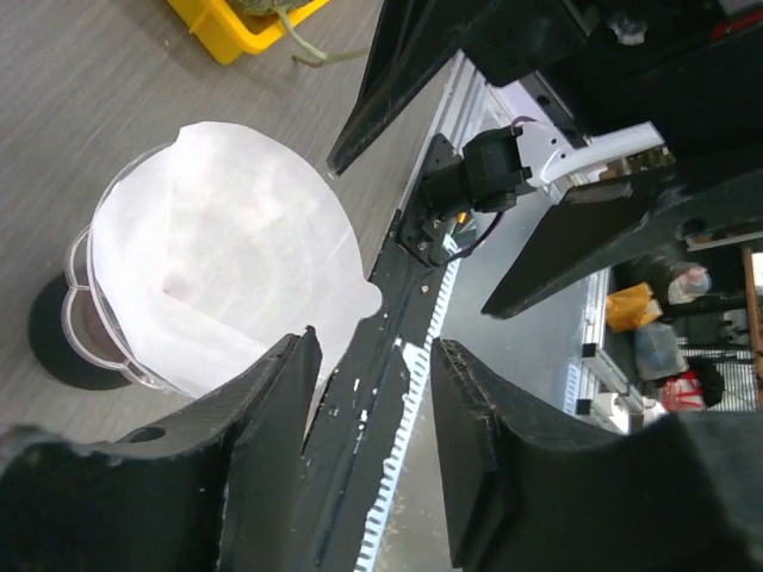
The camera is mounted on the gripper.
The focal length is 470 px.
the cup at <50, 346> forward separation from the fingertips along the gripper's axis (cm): 9
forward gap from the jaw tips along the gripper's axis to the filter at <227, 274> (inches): 3
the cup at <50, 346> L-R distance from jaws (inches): 9 to the left
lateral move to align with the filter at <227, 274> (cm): 7 to the left
